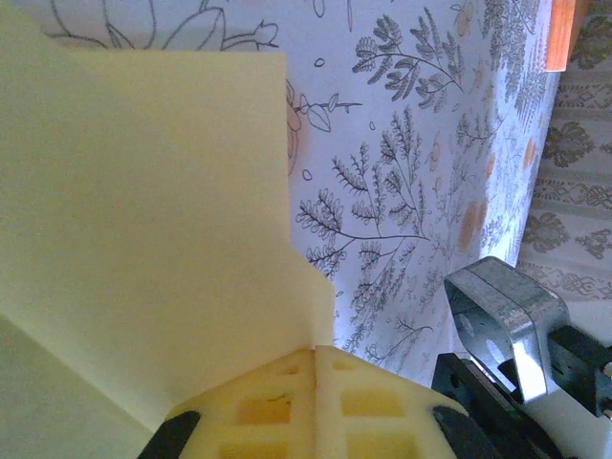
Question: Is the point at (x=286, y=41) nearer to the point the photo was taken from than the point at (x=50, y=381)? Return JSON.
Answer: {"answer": false}

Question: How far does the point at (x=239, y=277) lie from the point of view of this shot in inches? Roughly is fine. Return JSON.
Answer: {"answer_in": 3}

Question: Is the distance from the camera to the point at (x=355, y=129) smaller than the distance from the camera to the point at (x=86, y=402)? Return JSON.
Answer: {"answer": false}

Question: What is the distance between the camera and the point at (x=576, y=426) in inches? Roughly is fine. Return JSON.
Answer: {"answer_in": 6}

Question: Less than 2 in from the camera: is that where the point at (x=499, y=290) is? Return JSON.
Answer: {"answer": false}

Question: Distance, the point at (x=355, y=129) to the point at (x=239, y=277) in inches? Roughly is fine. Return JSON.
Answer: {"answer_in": 3}

